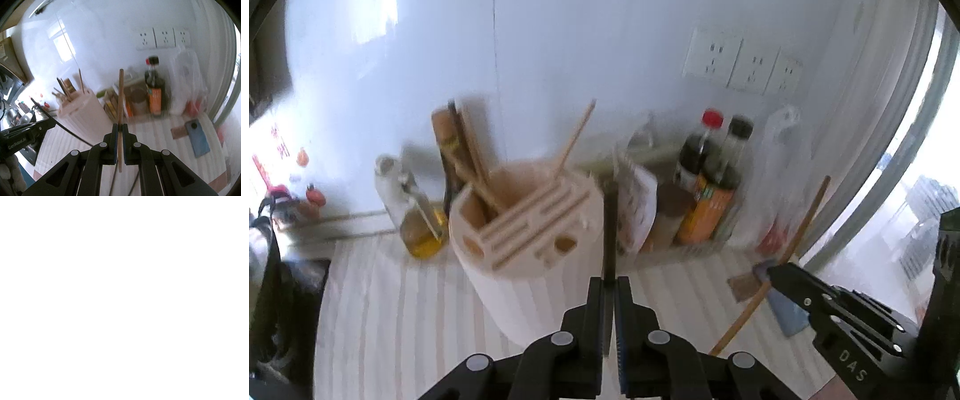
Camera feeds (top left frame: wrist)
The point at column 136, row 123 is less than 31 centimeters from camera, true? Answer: no
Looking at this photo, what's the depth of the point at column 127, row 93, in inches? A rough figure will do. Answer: roughly 15 inches
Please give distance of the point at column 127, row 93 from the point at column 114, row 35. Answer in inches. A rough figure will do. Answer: roughly 10 inches
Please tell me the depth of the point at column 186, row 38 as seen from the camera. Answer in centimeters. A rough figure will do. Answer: roughly 24 centimeters
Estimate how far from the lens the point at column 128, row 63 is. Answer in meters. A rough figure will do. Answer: roughly 0.36 meters
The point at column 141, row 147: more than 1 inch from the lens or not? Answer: yes
